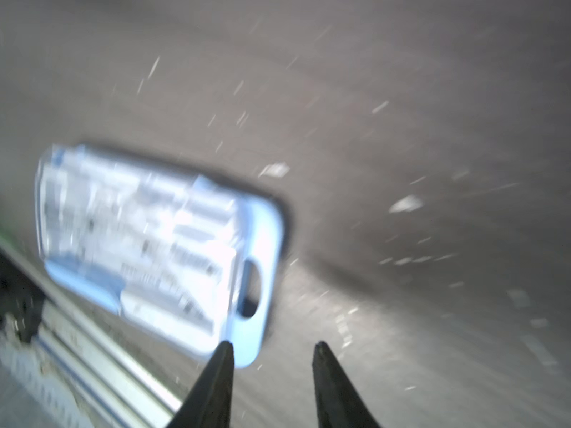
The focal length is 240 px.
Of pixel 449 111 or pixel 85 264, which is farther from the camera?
pixel 85 264

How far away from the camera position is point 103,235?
0.180m

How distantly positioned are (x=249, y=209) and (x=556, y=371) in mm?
169

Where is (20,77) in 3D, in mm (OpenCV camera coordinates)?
(-249, -120, 220)

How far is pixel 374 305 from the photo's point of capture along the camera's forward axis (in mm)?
140

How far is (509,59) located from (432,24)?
37 millimetres

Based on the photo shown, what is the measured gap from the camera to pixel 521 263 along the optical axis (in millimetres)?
117

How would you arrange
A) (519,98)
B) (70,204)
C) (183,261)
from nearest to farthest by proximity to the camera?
(519,98) → (183,261) → (70,204)

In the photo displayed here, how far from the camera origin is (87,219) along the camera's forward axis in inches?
7.23

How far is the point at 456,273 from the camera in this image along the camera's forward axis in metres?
0.125

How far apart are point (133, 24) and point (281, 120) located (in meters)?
0.137

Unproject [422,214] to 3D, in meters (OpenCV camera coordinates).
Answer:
(0.072, 0.001, 0.128)

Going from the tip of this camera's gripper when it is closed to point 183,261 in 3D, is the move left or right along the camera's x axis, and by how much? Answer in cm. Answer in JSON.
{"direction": "left", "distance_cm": 6.6}

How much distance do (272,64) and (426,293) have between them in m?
0.149

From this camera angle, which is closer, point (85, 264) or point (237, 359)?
point (237, 359)

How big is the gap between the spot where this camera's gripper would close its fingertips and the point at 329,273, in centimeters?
6.2

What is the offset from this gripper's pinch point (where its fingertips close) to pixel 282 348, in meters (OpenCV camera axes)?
(-0.001, 0.034, 0.067)

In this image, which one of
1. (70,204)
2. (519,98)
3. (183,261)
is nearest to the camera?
(519,98)

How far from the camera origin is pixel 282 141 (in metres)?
0.146

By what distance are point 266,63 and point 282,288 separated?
5.14 inches

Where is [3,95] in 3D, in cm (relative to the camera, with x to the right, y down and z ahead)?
(-28.1, -11.0, 23.2)

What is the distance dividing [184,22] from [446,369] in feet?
0.830

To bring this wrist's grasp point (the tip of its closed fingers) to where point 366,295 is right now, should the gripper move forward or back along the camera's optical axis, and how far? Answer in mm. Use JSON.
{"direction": "forward", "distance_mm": 46}

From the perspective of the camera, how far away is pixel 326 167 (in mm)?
140

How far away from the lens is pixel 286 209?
151 millimetres

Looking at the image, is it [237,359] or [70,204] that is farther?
[70,204]

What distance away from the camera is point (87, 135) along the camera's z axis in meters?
0.201
